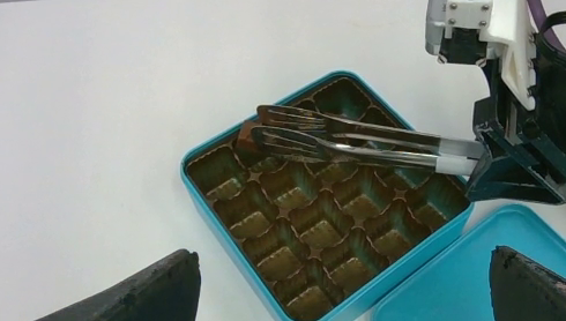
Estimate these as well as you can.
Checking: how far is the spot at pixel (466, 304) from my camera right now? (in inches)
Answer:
15.2 inches
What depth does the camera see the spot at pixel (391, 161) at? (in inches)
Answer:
14.6 inches
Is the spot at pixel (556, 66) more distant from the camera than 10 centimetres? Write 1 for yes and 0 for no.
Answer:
1
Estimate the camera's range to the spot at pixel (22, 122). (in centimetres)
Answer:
53.9 centimetres
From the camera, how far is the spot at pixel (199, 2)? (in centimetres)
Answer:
62.2 centimetres
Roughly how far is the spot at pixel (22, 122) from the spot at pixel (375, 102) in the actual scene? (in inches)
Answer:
13.9 inches
